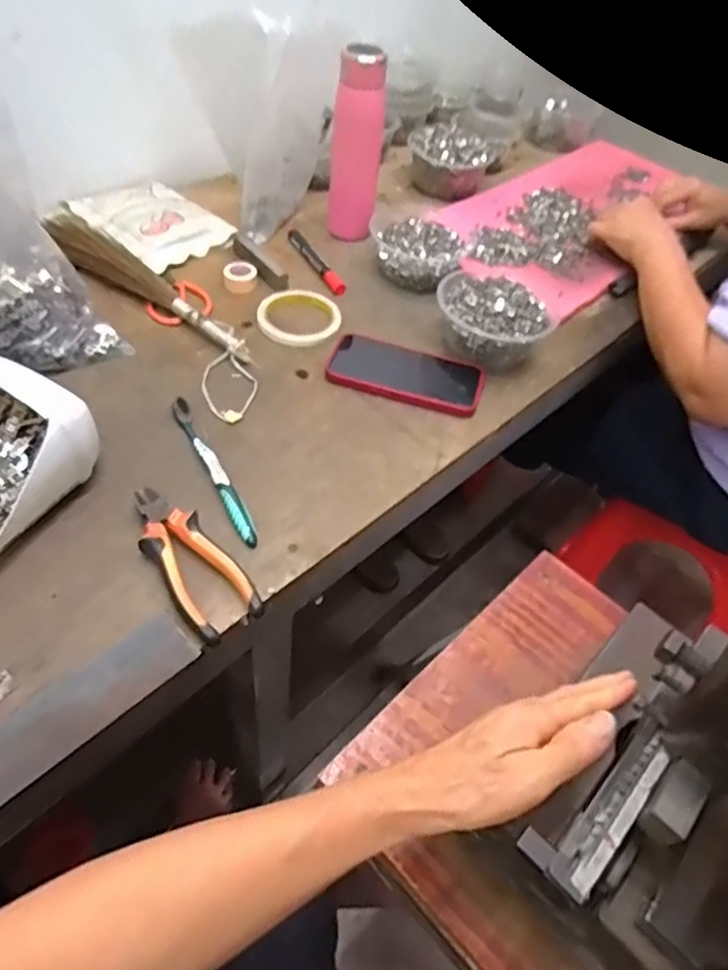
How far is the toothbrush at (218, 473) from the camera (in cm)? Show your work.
Edge pixels: (176, 399), (255, 548)
Actual size across the line of sight ≈ 15.5 cm
Size in pixels = sqrt((255 - 176)^2 + (548 - 399)^2) = 169 px
Focal length ≈ 620 px
Depth = focal length * actual size / size in pixels = 620 * 15.5 / 169 = 56.9 cm
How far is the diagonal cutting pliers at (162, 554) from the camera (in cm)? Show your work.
Edge pixels: (157, 492), (249, 615)
Actual size across the line of sight ≈ 12.5 cm
Size in pixels = sqrt((249 - 157)^2 + (615 - 492)^2) = 154 px
Depth = focal length * actual size / size in pixels = 620 * 12.5 / 154 = 50.3 cm
